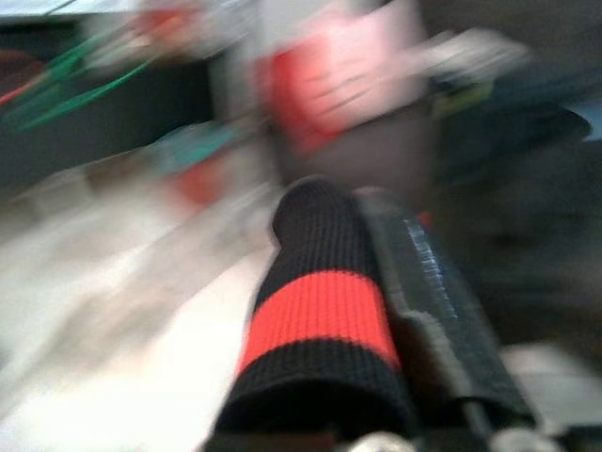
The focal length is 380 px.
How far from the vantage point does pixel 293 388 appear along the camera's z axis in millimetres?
72

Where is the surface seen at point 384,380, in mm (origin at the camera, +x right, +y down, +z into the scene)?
(16, 30, 73)

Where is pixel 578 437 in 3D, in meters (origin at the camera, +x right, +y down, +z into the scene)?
(0.050, 0.039, 0.069)

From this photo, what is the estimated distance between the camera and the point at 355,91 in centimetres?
97.3

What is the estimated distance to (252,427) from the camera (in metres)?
0.075

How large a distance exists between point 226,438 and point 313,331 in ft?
0.082

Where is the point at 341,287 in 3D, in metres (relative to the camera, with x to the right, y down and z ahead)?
(0.009, 0.015, 0.090)

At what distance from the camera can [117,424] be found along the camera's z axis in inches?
33.64

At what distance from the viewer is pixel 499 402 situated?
7.0cm

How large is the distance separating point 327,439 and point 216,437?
2.0 centimetres

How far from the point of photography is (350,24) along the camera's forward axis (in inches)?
36.23

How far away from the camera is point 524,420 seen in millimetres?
68

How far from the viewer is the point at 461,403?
0.244ft

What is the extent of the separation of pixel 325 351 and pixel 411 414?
2.1 cm

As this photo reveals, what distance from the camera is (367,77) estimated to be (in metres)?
0.963
